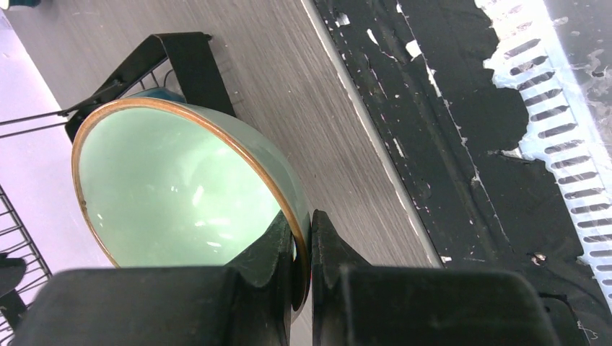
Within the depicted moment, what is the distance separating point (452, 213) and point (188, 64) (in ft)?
0.892

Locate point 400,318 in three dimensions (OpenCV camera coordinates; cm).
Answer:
(0.9, 1.4, 3.1)

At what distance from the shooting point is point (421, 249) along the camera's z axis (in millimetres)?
285

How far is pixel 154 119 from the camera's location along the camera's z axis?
13.6 centimetres

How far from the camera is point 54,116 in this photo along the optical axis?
0.727 metres

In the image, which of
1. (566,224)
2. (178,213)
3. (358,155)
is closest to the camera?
(178,213)

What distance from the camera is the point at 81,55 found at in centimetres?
55.1

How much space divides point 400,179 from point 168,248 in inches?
7.45

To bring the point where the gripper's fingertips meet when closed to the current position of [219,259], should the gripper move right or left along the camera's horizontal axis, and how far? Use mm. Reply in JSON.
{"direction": "left", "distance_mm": 47}

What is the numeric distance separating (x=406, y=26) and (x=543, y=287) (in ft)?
0.710

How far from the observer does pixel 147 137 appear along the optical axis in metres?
0.146

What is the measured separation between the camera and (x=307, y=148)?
12.62 inches

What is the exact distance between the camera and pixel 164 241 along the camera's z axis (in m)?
0.175

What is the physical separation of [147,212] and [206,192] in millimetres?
33

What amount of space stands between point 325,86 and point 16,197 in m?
0.738

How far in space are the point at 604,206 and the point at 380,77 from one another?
167 millimetres

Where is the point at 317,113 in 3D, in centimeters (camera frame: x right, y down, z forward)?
(1.1, -5.8, 29.6)

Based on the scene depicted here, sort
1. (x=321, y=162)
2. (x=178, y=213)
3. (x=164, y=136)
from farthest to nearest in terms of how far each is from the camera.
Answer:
(x=321, y=162) → (x=178, y=213) → (x=164, y=136)

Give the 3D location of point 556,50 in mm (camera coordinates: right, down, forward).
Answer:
(143, -71, 176)

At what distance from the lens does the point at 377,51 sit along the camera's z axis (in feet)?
0.782

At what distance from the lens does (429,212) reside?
10.41 inches

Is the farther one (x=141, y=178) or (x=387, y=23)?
(x=387, y=23)

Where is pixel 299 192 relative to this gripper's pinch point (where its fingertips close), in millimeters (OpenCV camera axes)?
(0, -11, -29)

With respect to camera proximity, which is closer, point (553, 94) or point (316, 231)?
point (316, 231)

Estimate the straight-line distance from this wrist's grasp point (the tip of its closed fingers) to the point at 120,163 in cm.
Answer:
9.1

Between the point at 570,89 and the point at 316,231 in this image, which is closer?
the point at 316,231

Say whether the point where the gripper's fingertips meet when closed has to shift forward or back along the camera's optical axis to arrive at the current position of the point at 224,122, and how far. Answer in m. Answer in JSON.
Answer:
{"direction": "back", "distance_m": 0.035}
